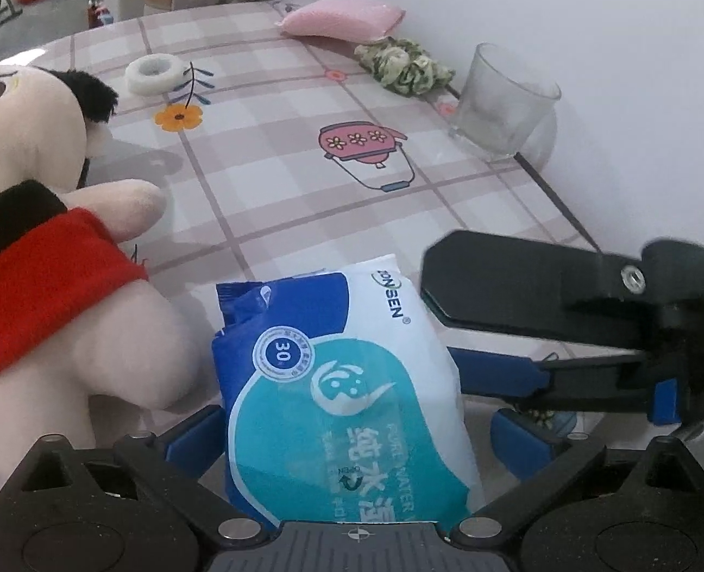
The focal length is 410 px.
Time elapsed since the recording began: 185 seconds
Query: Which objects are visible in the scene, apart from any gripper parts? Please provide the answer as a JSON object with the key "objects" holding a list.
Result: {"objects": ["soft pack of wipes", "plush toy", "clear cup", "green and white scrunched fabric item", "pink pillow-shaped item", "white roll of tape", "tablecloth"]}
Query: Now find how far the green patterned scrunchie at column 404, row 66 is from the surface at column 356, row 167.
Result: Estimated: 124 millimetres.
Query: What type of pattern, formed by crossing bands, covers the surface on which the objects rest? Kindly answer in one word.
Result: Plaid
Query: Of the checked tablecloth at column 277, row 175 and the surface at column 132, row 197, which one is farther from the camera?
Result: The more distant is the checked tablecloth at column 277, row 175.
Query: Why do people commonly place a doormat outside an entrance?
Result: People place a doormat outside an entrance so that dirt and moisture may be wiped from shoes before going indoors.
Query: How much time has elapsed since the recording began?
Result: A total of 185 seconds has elapsed since the recording began.
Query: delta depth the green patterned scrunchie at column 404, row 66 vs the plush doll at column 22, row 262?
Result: Close to 206 millimetres.
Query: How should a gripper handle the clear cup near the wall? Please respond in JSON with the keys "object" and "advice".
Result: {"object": "clear cup", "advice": "Grip it gently and evenly by its sides, keep it upright, and avoid knocking it against the wall."}
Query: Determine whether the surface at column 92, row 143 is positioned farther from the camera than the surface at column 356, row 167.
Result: Nope.
